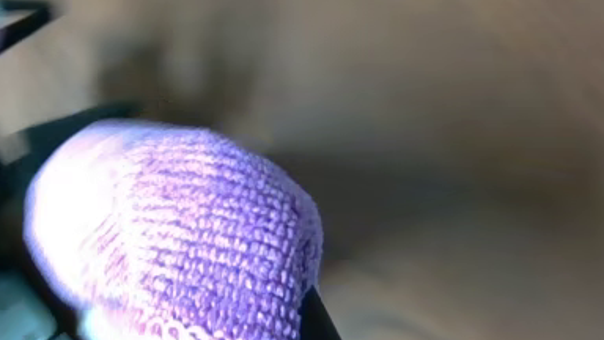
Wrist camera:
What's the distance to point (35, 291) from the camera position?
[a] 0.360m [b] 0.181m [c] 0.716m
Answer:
a
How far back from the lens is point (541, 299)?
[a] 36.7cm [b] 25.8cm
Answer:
a
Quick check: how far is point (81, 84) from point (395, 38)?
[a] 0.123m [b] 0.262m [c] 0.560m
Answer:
b
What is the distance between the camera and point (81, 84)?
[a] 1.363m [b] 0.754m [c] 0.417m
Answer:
c
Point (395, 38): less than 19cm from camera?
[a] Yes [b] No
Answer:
b
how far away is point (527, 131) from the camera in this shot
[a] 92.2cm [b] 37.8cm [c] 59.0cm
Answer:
b
